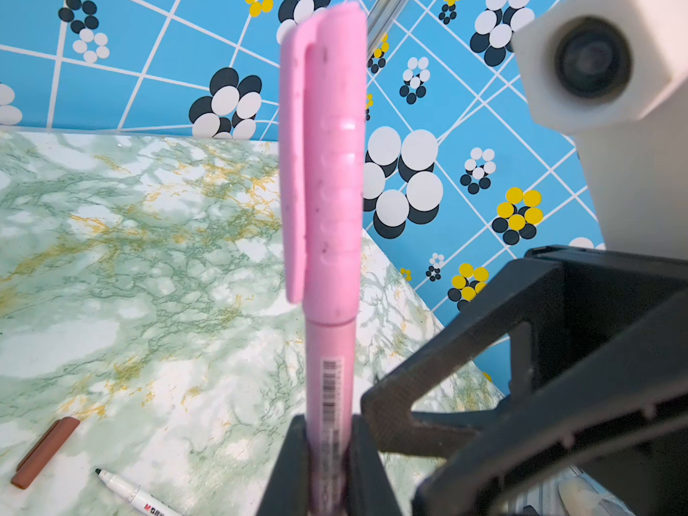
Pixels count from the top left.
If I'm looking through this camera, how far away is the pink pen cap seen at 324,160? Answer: 0.060 meters.
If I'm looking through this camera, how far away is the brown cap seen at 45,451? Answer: 0.222 meters.
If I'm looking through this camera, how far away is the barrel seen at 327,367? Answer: 0.073 meters.
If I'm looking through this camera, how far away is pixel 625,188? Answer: 0.105 meters.
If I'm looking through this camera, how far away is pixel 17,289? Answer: 0.267 meters.
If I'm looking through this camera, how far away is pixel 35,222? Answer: 0.304 meters.
